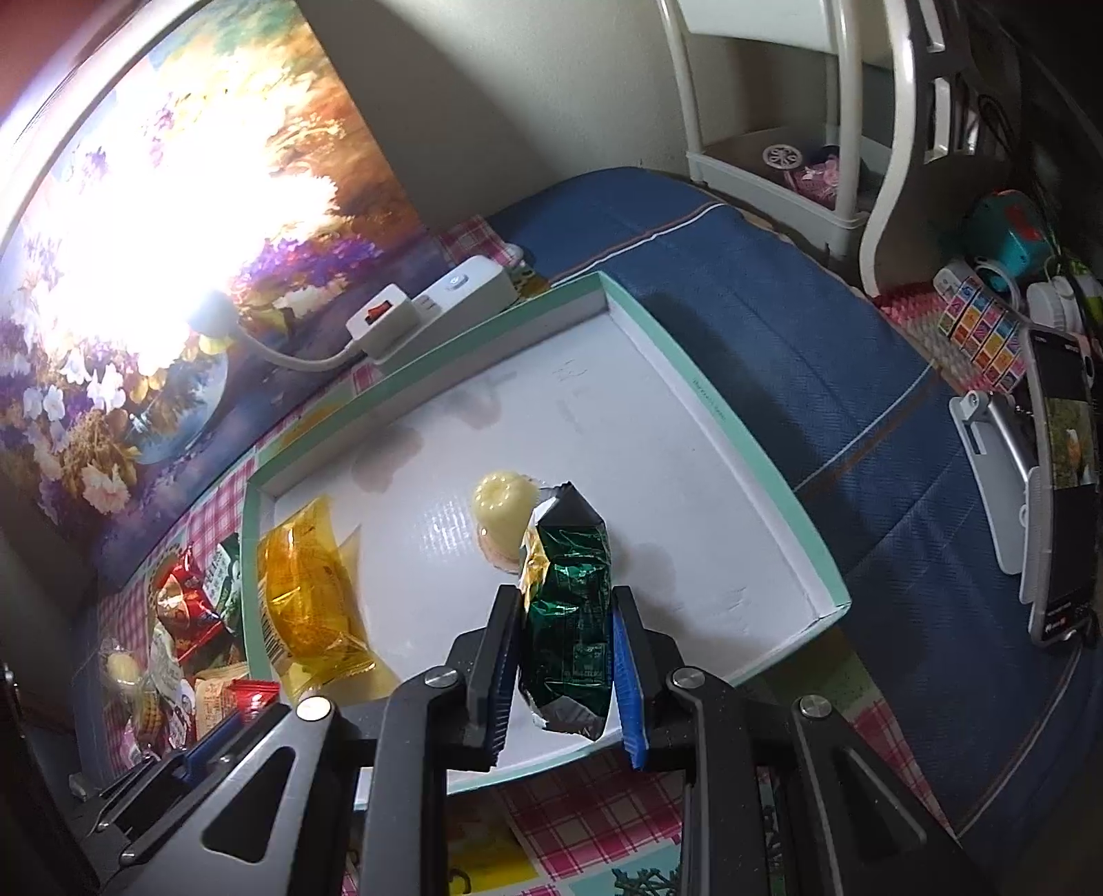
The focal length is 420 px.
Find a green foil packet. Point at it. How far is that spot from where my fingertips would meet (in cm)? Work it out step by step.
Where the fingertips would meet: at (562, 601), depth ~ 12.9 cm
Green foil packet: at (564, 552), depth ~ 11.3 cm
Forward = object depth - fingertip depth = 11.3 - 12.9 = -1.6 cm
Right of the fingertips ~ 0.0 cm
Down from the fingertips ~ -1.8 cm
Straight-line distance = sqrt(forward**2 + right**2 + down**2) = sqrt((-1.6)**2 + 0.0**2 + (-1.8)**2) = 2.4 cm
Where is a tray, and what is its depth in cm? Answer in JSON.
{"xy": [572, 387], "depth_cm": 24.2}
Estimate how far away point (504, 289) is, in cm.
28.3
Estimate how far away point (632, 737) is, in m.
0.071
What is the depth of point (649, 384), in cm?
22.9
